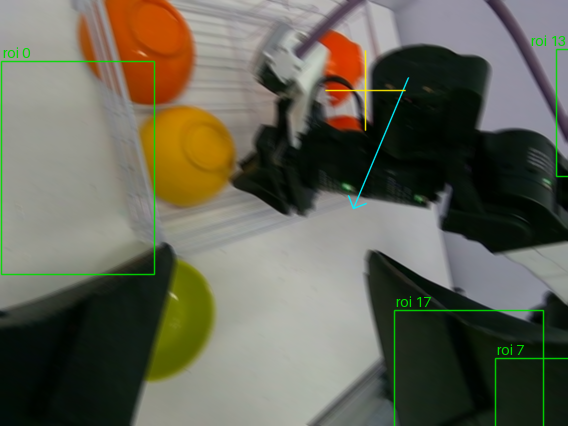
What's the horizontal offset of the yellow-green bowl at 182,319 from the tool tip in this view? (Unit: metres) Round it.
left 0.11m

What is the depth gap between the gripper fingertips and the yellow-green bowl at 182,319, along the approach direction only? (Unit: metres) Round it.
0.07m

